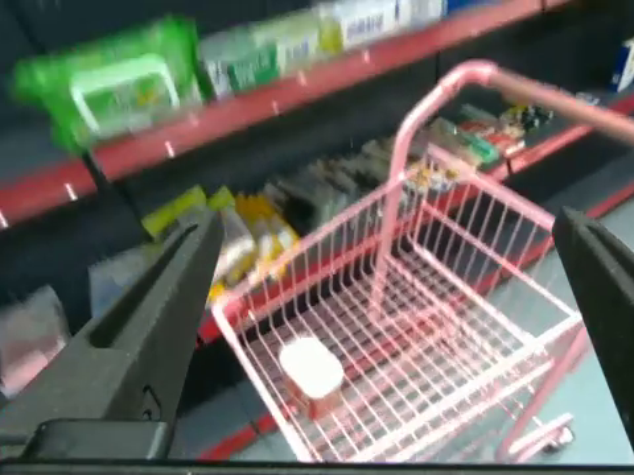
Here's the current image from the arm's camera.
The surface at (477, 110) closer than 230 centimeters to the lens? Yes.
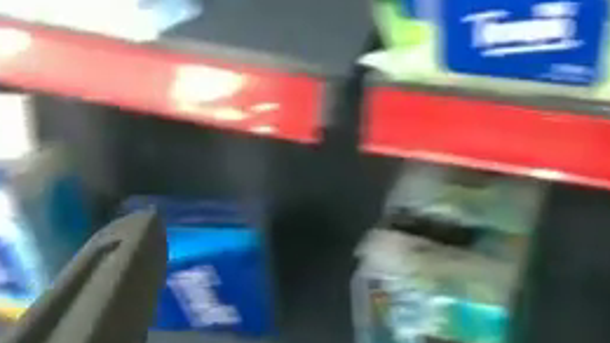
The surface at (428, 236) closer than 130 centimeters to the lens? Yes.
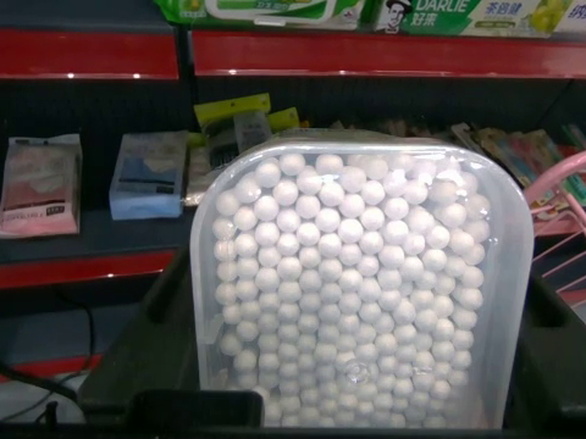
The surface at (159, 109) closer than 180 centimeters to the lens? Yes.
